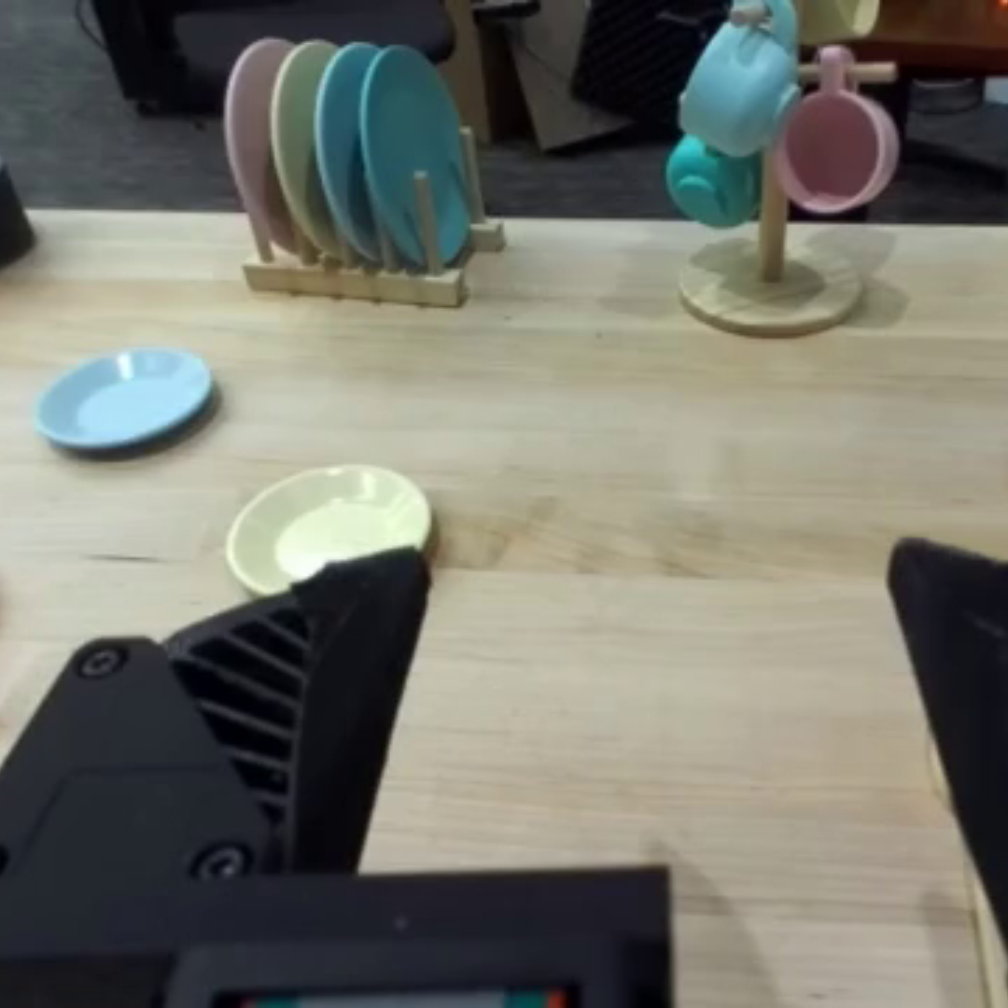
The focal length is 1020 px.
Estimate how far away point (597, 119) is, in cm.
290.2
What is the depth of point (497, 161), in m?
2.868
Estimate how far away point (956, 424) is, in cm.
47.4
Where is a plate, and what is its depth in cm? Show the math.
Location: (343, 513)
Opposite edges: (228, 551), (421, 492)
Size in the image = √((421 − 228)² + (551 − 492)²) = 202 px
Actual size ≈ 7.7 cm
Depth = focal length × actual size ÷ size in the image = 1020 × 7.7 ÷ 202 = 38.9 cm
